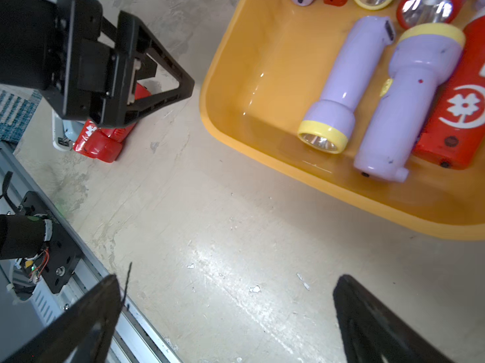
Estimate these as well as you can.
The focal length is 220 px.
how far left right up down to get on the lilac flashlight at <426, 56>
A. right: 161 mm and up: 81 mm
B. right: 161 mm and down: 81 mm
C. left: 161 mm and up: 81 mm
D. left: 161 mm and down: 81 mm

A. right: 161 mm and up: 81 mm

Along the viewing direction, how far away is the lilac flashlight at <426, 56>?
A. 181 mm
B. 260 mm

A. 181 mm

